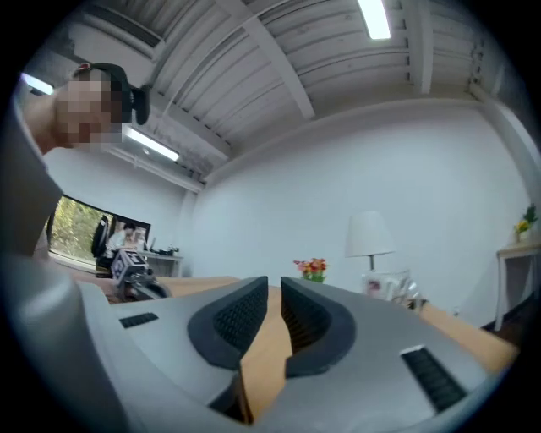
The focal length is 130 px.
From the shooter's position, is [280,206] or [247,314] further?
[280,206]

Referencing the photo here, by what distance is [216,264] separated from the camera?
200.5 cm

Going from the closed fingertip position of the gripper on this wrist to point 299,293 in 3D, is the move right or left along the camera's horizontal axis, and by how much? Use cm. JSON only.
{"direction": "right", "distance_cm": 2.7}

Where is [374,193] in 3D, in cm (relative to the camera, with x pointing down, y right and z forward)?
(-19.5, 98.8, 100.8)

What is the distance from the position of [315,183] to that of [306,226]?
0.50 metres

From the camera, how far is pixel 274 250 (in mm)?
1470

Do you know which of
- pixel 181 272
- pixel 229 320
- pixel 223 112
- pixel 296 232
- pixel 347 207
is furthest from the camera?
pixel 181 272

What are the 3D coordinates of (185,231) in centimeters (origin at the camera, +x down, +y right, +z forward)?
(45.1, -216.9, 285.4)

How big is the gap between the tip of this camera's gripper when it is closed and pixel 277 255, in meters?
1.39

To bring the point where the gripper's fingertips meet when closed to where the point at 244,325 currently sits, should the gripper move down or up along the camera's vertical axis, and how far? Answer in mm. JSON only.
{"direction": "down", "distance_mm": 22}

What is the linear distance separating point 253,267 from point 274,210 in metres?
0.80

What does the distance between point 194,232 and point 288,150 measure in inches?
106.76

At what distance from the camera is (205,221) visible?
2.56m

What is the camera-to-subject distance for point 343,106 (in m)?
1.25

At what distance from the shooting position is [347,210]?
3.677ft

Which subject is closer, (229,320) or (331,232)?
(229,320)

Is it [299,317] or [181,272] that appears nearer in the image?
[299,317]

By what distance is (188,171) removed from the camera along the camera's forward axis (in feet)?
10.54

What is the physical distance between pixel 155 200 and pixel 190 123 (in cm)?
223.7

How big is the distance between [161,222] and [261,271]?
9.830 feet

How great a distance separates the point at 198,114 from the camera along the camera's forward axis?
5.640 feet

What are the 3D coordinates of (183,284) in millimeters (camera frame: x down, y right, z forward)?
(374, -457, 538)

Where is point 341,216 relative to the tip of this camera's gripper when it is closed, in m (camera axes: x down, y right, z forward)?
(-0.029, 0.693, 1.038)

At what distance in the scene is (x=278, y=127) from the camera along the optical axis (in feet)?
5.98

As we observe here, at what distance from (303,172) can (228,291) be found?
159.1cm

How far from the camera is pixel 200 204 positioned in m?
2.94

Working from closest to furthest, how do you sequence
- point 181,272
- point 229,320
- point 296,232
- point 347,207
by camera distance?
point 229,320 < point 347,207 < point 296,232 < point 181,272
